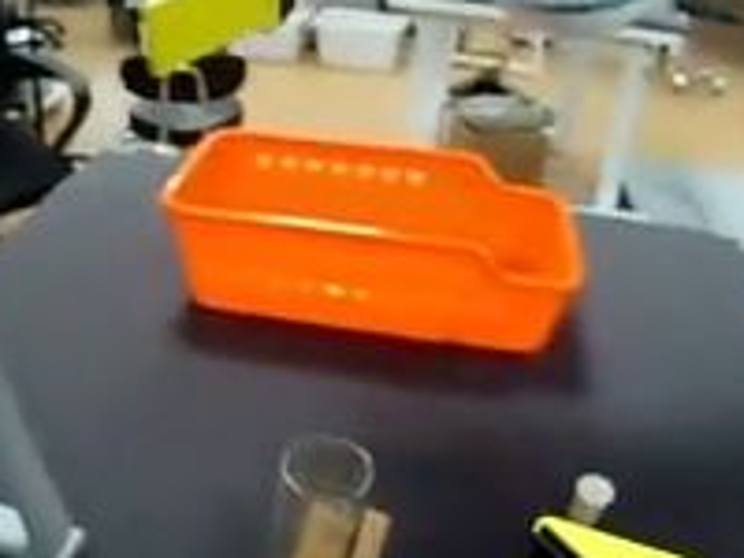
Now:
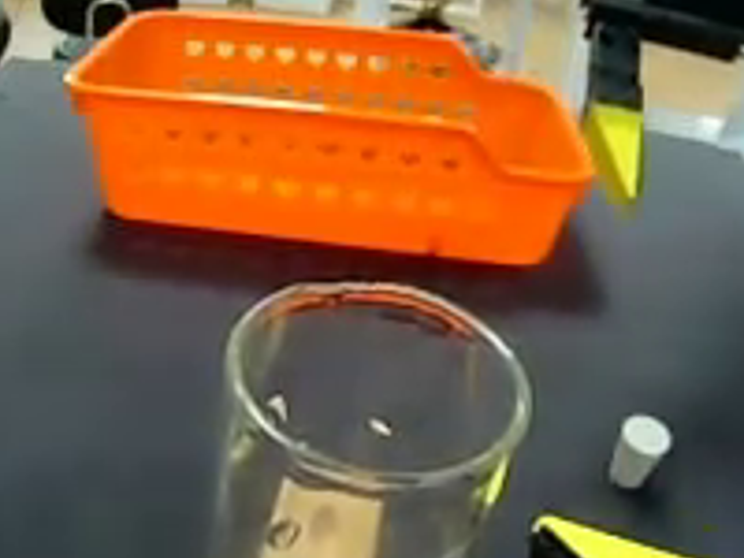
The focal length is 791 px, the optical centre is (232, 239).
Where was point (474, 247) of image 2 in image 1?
[483, 336]
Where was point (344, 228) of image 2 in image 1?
[380, 320]
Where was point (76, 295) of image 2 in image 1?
[166, 370]
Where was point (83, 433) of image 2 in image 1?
[175, 477]
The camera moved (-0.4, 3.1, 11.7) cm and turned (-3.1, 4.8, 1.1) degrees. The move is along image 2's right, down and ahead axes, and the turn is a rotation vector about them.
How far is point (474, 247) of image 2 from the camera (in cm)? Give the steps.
Same point in image 1: (483, 336)
Lens distortion: too large to triangulate
Depth by eye: about 43.0 cm
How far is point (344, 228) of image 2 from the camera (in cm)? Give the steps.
Same point in image 1: (380, 320)
Lens distortion: small
Without the rotation = (380, 320) rotated by (3.1, -4.8, -1.1) degrees = (313, 274)
Parallax in y = 274 - 228 = 46 px
Pixels from centre = 274 - 239 = 35 px
Depth = (focal length * move down - pixels from centre * move ahead) / parallax = (791 * 3.1 - 35 * 11.7) / 46 = (2452.1 - 409.5) / 46 = 2042.6 / 46 = 44.4 cm
